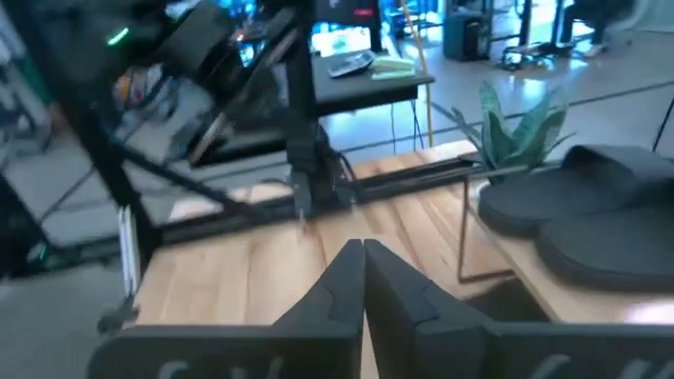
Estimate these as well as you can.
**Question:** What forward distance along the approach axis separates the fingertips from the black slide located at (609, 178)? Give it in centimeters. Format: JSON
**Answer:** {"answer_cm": 24.8}

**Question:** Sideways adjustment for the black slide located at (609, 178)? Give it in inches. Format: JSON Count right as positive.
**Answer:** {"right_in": 11.1}

